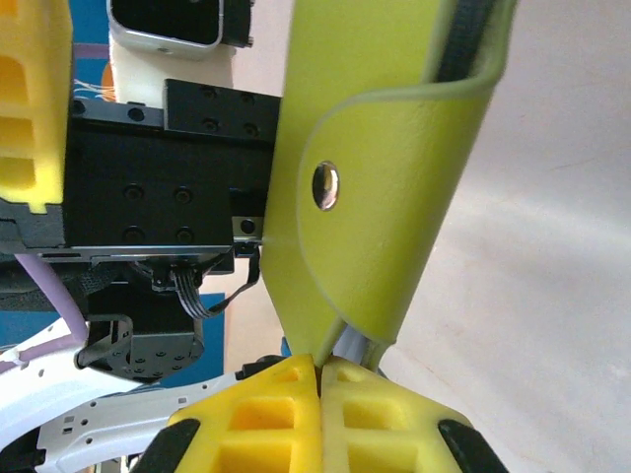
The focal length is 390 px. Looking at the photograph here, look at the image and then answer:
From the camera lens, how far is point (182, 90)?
0.145 m

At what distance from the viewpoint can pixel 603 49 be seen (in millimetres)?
209

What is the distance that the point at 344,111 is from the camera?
0.073 m

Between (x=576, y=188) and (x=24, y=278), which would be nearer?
(x=24, y=278)

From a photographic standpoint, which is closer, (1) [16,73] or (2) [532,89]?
(1) [16,73]

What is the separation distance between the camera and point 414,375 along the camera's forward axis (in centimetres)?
38.0

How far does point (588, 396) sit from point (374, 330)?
8.55 inches

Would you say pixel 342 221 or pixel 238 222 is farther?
pixel 238 222

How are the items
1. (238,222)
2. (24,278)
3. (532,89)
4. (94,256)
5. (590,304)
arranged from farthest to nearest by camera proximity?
(532,89) → (590,304) → (24,278) → (238,222) → (94,256)

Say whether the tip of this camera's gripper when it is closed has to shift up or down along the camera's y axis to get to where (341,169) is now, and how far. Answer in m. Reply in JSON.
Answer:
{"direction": "up", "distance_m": 0.046}

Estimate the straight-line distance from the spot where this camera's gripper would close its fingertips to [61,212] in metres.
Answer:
0.078

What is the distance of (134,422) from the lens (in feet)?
1.254

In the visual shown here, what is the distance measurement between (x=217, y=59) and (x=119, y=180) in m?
0.078

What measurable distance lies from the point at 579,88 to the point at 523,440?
0.229m

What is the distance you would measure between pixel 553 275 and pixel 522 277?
2.4 cm

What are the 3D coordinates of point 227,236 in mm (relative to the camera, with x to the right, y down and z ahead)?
(-30, 0, 135)

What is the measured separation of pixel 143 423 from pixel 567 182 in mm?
419

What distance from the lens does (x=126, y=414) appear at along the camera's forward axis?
1.262 feet

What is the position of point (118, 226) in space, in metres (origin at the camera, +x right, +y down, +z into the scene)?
(-0.062, -0.003, 0.122)

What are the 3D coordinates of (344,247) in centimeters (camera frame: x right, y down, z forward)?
(0.6, 0.2, 7.5)

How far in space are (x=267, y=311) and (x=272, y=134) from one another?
2.158 ft

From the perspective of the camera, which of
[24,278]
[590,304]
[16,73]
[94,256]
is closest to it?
[16,73]

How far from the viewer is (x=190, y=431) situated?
0.061m

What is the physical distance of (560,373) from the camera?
0.771ft

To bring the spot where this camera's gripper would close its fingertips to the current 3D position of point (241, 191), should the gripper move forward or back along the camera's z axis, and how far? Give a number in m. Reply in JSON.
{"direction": "forward", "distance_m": 0.054}

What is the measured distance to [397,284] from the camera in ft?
0.234

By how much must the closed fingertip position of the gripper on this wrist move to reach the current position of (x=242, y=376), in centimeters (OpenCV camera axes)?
(-8.3, 12.6, 34.7)
